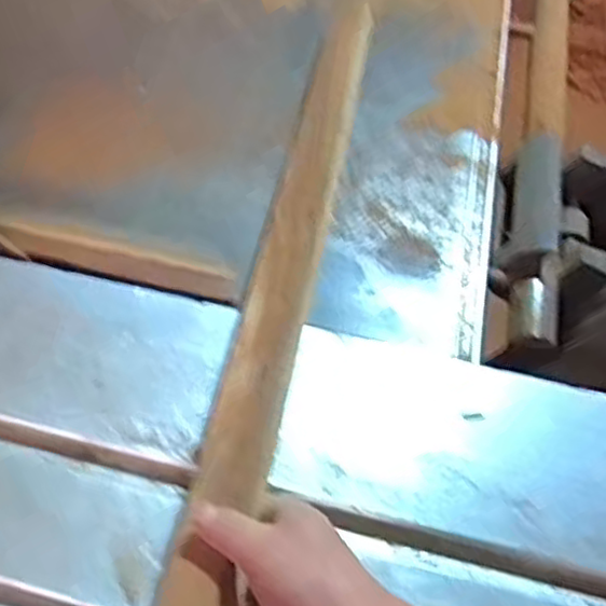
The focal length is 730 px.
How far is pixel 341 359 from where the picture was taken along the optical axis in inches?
22.88

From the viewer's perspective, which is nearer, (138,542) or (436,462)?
(138,542)

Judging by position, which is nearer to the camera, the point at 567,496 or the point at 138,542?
the point at 138,542

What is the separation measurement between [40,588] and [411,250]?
40.2cm

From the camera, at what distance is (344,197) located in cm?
67.4

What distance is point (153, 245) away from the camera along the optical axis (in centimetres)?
62.9

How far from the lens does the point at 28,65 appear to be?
2.456 feet

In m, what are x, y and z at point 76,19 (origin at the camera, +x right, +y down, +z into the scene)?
(-0.253, -0.313, 0.791)

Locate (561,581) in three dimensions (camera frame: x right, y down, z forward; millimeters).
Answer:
(177, 193, 523)

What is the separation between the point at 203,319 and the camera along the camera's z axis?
1.931 feet

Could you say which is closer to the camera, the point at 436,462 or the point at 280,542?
the point at 280,542

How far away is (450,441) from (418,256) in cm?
17.4

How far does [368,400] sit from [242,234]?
184 millimetres

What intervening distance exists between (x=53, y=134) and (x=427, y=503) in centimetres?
48.0

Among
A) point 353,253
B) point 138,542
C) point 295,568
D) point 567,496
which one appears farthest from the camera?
point 353,253

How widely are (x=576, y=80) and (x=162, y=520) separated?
6.449 feet

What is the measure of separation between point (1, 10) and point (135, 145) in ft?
0.90

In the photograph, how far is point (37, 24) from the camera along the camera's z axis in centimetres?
78.2

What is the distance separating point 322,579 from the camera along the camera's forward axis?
384 mm

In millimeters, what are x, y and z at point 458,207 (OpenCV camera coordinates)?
(140, -86, 682)

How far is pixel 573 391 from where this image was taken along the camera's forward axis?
58.4 centimetres

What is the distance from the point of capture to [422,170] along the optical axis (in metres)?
0.71

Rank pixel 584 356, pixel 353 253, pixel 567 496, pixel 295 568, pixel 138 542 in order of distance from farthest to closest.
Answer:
pixel 584 356 > pixel 353 253 > pixel 567 496 > pixel 138 542 > pixel 295 568
